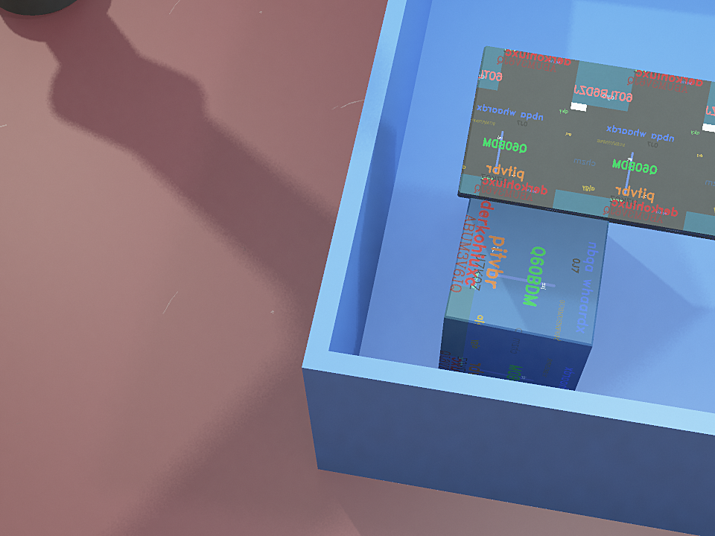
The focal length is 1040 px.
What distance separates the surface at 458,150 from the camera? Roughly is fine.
24 inches.

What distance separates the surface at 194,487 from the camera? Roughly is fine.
20 inches.

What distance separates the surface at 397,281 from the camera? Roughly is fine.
22 inches.

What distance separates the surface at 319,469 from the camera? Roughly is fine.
20 inches.

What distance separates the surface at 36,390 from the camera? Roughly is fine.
21 inches.

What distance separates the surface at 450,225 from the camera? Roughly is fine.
23 inches.

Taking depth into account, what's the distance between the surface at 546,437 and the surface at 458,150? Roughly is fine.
9 inches.

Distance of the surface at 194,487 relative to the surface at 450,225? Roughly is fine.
8 inches.

